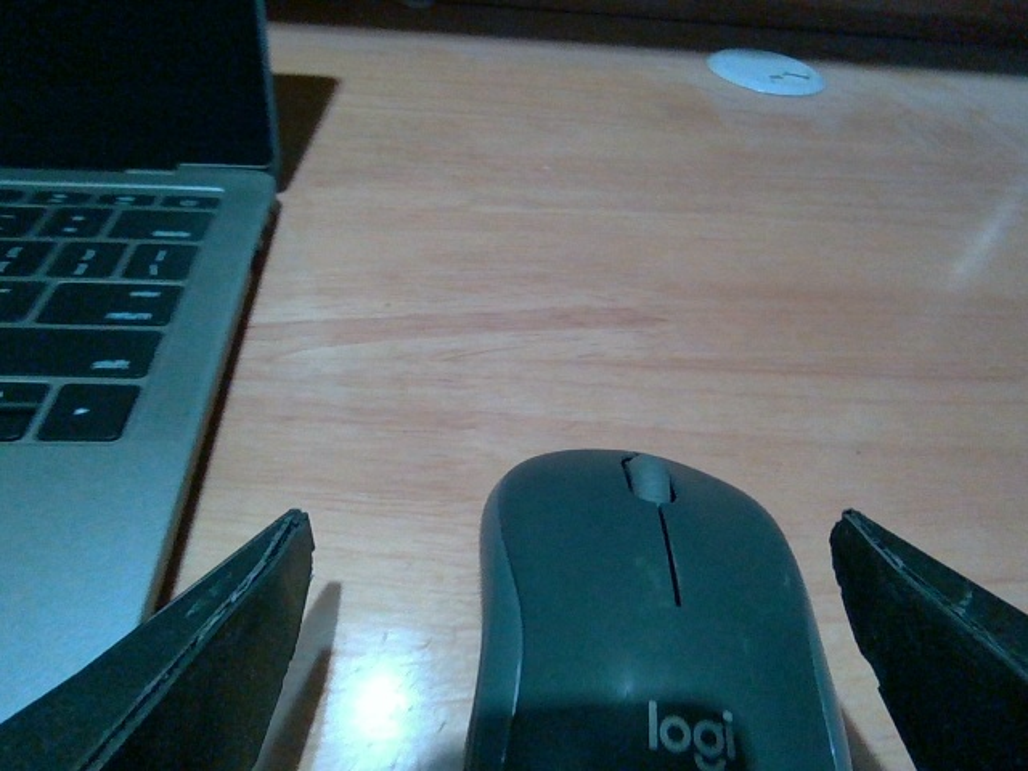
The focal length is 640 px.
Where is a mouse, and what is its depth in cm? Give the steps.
Location: (651, 620)
Endpoints: (482, 610), (811, 610)
Span in the image = 811 - 482 = 329 px
True span ≈ 5.0 cm
Depth = focal length * true span / span in the image = 640 * 5.0 / 329 = 9.7 cm
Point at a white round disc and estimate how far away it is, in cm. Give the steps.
Location: (765, 73)
Endpoints: (707, 63), (823, 82)
Span in the image = sqrt((823 - 707)^2 + (82 - 63)^2) = 118 px
True span ≈ 6.8 cm
Depth = focal length * true span / span in the image = 640 * 6.8 / 118 = 36.9 cm
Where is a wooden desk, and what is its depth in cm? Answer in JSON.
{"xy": [644, 289], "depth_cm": 21.1}
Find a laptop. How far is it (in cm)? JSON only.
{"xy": [97, 323], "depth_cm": 15.7}
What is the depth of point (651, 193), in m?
0.261
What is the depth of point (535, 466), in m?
0.121
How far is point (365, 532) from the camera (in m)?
0.135
